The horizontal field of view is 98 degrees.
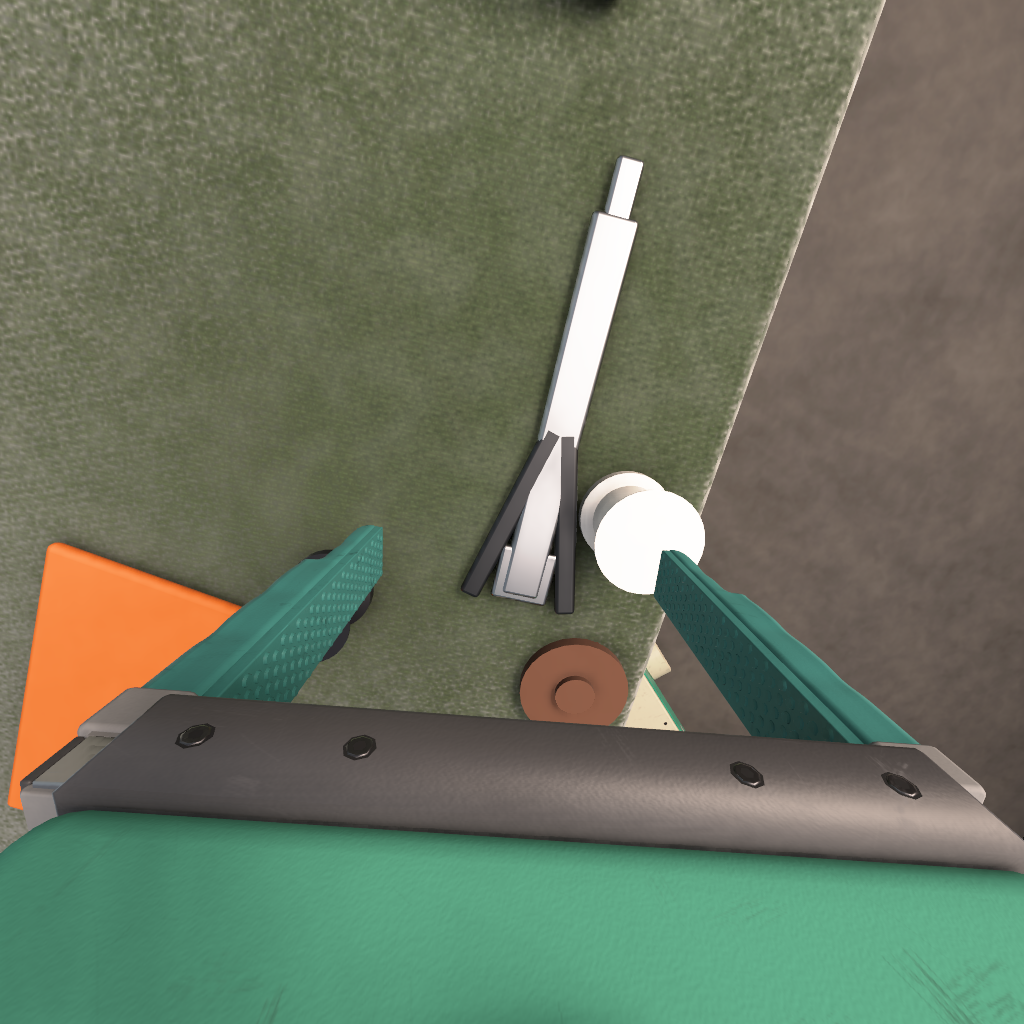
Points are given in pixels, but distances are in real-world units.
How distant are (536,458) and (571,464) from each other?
0.093 ft

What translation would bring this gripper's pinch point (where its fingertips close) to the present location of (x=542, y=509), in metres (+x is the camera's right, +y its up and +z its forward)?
(0.021, 0.026, 0.154)

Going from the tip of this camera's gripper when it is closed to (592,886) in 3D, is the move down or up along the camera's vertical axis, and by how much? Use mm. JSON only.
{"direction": "down", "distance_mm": 18}

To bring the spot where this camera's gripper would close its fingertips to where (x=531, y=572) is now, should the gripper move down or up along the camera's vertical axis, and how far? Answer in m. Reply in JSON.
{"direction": "down", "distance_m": 0.028}

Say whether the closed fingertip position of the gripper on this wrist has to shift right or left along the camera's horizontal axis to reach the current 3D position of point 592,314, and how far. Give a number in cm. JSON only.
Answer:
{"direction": "right", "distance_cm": 5.4}

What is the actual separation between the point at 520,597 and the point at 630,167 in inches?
12.87

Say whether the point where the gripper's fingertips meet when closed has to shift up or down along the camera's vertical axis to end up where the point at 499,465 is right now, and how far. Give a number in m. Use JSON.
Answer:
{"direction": "up", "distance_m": 0.062}

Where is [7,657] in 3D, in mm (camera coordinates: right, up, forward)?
(-463, -134, 404)

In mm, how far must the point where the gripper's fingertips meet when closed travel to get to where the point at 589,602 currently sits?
206

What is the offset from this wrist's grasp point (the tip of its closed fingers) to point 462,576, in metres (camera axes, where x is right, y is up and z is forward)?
(-0.048, -0.033, 0.180)

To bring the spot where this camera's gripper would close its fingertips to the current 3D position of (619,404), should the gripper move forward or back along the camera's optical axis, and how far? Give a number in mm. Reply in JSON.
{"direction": "forward", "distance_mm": 141}

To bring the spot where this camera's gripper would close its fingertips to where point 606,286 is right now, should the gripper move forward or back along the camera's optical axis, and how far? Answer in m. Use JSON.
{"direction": "forward", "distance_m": 0.110}

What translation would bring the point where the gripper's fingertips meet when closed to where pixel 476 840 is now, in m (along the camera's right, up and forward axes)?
(-0.009, -0.016, -0.153)

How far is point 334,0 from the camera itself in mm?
280

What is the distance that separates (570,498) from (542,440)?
52 millimetres

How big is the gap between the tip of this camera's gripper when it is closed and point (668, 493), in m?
0.137

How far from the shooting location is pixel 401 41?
286 mm

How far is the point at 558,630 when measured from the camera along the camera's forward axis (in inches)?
15.81

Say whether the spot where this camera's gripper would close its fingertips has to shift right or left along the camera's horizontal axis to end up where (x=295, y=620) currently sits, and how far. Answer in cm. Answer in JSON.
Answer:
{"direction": "left", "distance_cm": 6.3}

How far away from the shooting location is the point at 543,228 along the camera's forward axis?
315mm
